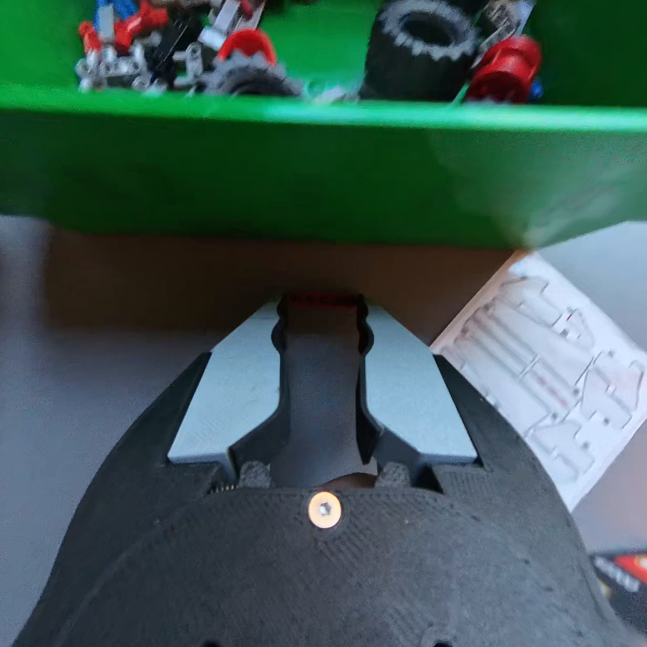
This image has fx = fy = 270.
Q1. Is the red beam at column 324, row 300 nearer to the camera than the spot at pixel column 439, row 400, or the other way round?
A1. The spot at pixel column 439, row 400.

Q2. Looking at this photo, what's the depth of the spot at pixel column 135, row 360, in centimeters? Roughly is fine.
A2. 15 centimeters.

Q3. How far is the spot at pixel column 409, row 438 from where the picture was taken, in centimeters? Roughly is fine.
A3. 7 centimeters.

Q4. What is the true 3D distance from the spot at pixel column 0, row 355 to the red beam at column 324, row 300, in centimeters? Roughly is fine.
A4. 18 centimeters.

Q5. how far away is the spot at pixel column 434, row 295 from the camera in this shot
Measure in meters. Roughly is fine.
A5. 0.16 meters.

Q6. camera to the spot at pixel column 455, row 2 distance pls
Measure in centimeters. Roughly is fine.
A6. 15 centimeters.

